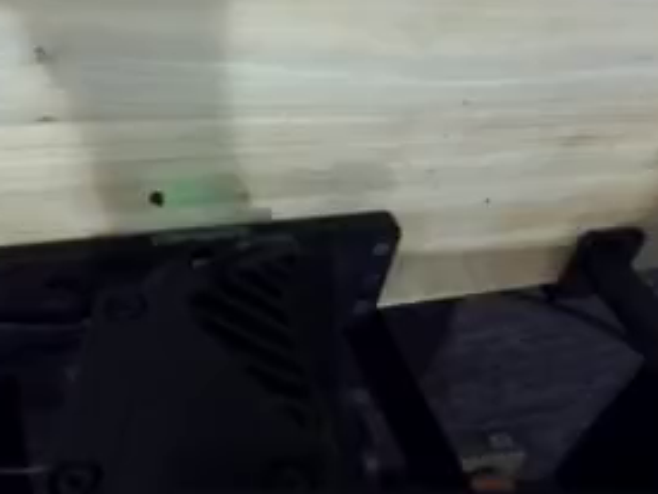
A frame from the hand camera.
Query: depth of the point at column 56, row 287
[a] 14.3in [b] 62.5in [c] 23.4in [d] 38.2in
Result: a
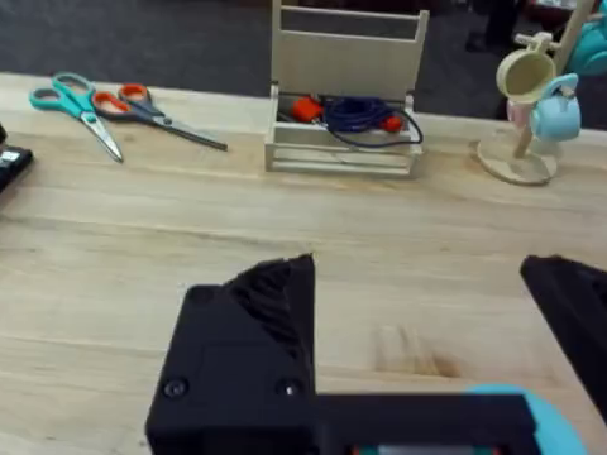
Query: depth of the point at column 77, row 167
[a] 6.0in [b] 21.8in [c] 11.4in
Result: b
